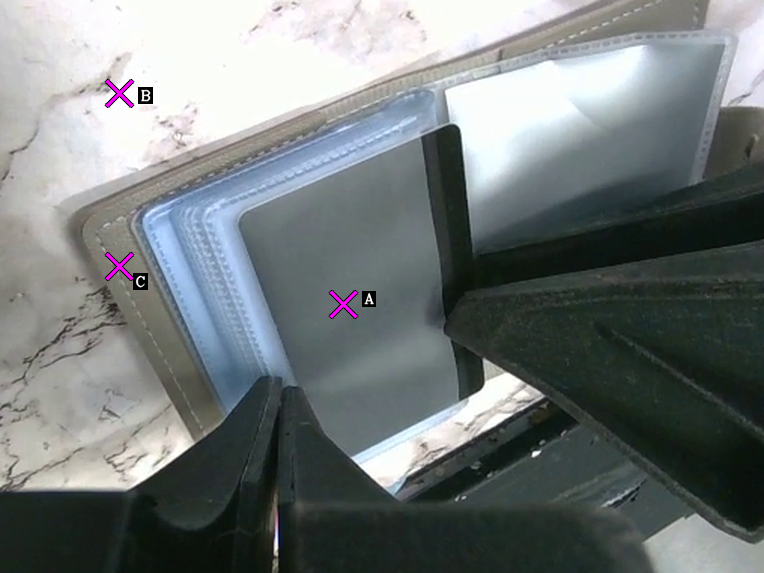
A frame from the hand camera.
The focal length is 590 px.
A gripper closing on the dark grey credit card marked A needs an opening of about 5.3 cm.
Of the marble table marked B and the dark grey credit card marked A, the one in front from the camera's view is the marble table.
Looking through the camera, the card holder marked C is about 13.1 cm away.
